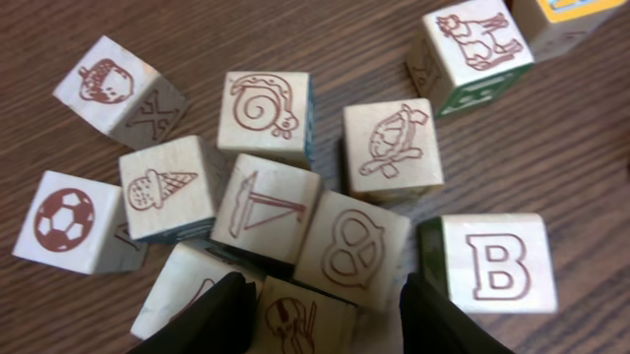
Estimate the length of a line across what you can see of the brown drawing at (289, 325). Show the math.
True span ≈ 1.3 cm
Edge pixels: (267, 325), (313, 325)
Apparent span = 313 - 267 = 46 px
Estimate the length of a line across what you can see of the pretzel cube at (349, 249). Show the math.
True span ≈ 3.0 cm
Edge pixels: (307, 234), (399, 267)
Apparent span = √((399 - 307)² + (267 - 234)²) = 98 px
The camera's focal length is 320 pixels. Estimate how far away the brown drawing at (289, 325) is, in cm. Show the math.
Depth = focal length × true span / apparent span = 320 × 1.3 / 46 = 9.0 cm
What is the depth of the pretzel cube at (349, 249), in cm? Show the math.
Depth = focal length × true span / apparent span = 320 × 3.0 / 98 = 9.8 cm
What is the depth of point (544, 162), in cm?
13.0
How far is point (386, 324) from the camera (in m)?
0.121
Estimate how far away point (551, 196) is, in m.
0.127
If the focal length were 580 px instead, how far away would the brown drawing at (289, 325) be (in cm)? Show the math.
Depth = focal length × true span / apparent span = 580 × 1.3 / 46 = 16.4 cm
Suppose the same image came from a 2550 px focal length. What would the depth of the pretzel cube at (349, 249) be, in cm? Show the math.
Depth = focal length × true span / apparent span = 2550 × 3.0 / 98 = 78.1 cm
